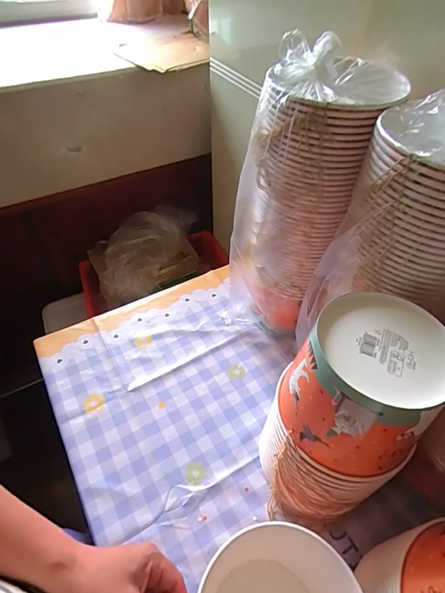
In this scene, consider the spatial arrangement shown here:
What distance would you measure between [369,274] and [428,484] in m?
0.345

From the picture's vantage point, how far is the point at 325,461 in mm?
377

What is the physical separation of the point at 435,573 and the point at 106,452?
0.441 metres

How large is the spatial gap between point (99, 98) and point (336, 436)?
984 millimetres

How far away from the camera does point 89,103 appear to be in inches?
37.17

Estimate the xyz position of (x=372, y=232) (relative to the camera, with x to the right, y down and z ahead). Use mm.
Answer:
(165, -70, 392)

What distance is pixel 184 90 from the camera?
3.502ft

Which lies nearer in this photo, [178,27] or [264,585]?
[264,585]

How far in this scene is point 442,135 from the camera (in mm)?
333

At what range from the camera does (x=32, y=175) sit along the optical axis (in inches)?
41.81

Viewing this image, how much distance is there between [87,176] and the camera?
111.8cm

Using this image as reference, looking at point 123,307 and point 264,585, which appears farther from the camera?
point 123,307

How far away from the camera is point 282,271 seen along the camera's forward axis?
0.579 meters

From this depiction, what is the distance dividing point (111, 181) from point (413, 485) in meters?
1.031

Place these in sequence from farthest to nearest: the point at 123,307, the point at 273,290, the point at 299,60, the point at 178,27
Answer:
the point at 178,27
the point at 123,307
the point at 273,290
the point at 299,60

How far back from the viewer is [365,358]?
0.335m

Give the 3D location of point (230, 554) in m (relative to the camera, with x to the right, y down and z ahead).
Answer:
(0.010, 0.341, 0.473)

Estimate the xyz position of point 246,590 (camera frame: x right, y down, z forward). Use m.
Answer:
(0.030, 0.371, 0.450)

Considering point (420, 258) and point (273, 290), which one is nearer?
point (420, 258)

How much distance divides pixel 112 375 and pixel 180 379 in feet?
0.405

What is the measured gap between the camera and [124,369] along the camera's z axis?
65.7 cm

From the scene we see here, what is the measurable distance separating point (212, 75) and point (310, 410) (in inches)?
41.49

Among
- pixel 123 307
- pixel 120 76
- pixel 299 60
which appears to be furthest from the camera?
pixel 120 76
